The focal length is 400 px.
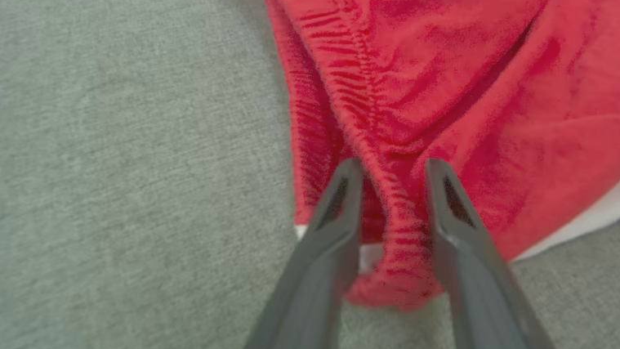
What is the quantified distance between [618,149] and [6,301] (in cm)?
17.7

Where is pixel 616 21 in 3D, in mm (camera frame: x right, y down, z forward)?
(126, -64, 141)

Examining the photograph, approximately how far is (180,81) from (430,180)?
9.6 centimetres

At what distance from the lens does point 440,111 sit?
120 millimetres

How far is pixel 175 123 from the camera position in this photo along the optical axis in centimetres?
13.6

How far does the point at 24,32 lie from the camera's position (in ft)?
0.544

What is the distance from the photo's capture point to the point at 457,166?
114mm

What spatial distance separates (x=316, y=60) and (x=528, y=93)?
0.242 feet

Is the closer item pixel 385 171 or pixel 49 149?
pixel 385 171

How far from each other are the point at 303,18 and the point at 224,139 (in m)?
0.046

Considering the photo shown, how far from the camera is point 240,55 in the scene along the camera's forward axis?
15.0 centimetres

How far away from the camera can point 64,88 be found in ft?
0.483

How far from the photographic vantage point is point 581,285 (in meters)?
0.104

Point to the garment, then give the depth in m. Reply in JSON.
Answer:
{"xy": [509, 11], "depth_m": 0.126}

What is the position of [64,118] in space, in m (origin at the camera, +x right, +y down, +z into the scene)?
(-0.078, -0.018, 0.140)

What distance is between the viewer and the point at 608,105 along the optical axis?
4.88 inches
